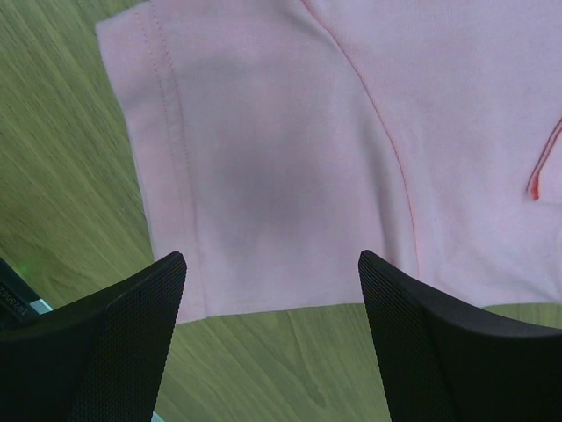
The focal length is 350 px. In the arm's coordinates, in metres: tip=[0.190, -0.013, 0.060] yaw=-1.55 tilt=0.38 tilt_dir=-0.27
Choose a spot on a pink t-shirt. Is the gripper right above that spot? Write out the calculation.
Pink t-shirt: at (307, 134)
Where the gripper would land: (264, 211)
Offset right in the picture: about 0.023 m
Offset up in the picture: about 0.042 m
Picture right, in the arm's axes = (cos(yaw), sin(yaw)) = (cos(-1.55), sin(-1.55)) = (0.021, -1.000)
Picture up, in the arm's axes = (-sin(yaw), cos(yaw)) = (1.000, 0.021)
Move = offset right * picture right + offset up * picture up = 0.023 * (0.021, -1.000) + 0.042 * (1.000, 0.021) = (0.042, -0.022) m
Target = tip + move = (0.190, -0.013) + (0.042, -0.022) = (0.232, -0.035) m
Distance to move = sqrt(0.042^2 + (-0.022)^2) = 0.047 m
Lined up (within 0.02 m)? 0.047 >= 0.02, so no
